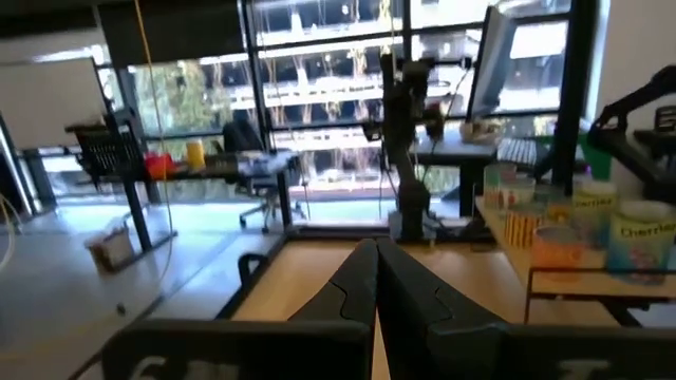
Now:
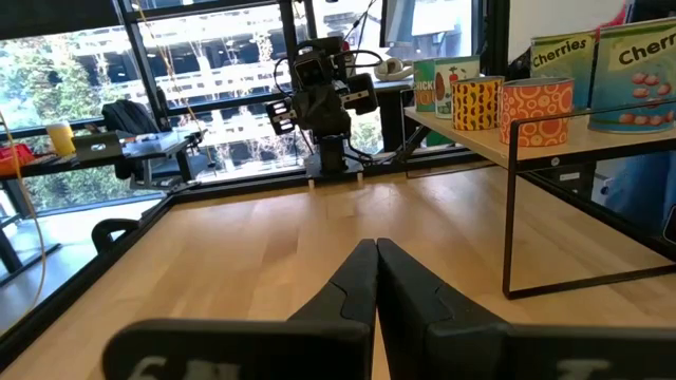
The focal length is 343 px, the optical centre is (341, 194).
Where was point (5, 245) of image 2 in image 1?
[142, 225]
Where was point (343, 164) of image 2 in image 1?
[420, 230]
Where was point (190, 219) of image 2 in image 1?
[300, 257]
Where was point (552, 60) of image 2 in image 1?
[587, 207]
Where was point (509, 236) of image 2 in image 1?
hidden
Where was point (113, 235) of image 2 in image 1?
[251, 266]
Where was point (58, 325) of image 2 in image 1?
hidden
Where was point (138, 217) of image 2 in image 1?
[266, 252]
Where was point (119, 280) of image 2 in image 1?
[259, 303]
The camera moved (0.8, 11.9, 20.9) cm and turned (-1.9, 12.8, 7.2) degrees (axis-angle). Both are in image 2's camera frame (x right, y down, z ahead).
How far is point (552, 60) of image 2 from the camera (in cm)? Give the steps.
In image 1: (587, 207)
Lens distortion: small
Without the rotation = (587, 207) rotated by (1.9, -12.8, -7.2) degrees = (485, 172)
Disparity in y = 172 - 60 = 112 px
Pixels from centre = 172 - 194 = -22 px
Depth = (focal length · move down - pixels from centre · move ahead) / disparity = (343 · 11.9 - (-22) · 20.9) / 112 = (4081.7 - (-459.8)) / 112 = 4541.5 / 112 = 40.5 cm
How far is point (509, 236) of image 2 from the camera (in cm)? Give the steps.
In image 1: hidden, so can't triangulate
Depth by eye ≈ 32.8 cm
